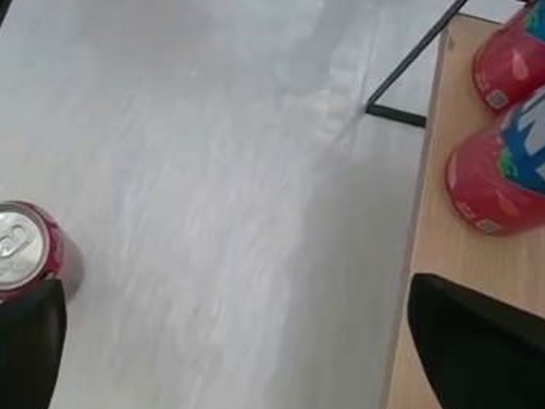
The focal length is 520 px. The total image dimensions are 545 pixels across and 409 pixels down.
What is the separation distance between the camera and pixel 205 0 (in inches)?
20.85

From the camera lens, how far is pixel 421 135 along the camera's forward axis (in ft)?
1.752

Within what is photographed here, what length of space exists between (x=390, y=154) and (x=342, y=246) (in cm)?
10.6

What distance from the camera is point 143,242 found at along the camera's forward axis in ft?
1.475

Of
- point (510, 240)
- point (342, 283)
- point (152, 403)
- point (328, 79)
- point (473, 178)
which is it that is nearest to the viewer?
point (473, 178)

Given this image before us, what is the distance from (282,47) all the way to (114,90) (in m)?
0.174

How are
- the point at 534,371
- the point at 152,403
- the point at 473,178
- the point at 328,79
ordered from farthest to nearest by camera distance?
the point at 328,79
the point at 152,403
the point at 473,178
the point at 534,371

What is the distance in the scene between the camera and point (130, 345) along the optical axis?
42.4 cm

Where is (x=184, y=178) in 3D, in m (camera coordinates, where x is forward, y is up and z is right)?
(0.473, 0.025, -0.082)

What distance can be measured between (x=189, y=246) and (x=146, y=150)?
0.099 metres

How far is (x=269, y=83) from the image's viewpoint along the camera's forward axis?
1.696ft

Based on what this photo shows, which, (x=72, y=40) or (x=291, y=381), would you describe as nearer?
(x=291, y=381)

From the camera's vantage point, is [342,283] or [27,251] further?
[342,283]

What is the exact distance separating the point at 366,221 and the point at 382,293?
0.219 ft

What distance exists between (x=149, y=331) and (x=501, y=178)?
0.953ft

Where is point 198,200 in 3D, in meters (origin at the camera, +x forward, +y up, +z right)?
(0.470, 0.004, -0.068)

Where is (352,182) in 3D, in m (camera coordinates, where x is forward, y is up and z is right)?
(0.506, 0.020, 0.072)

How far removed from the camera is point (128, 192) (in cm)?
45.9

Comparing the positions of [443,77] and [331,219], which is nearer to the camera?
[443,77]

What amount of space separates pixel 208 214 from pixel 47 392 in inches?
15.05

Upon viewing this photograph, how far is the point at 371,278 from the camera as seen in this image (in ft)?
1.589

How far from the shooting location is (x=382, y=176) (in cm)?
51.4

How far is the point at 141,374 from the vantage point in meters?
0.420
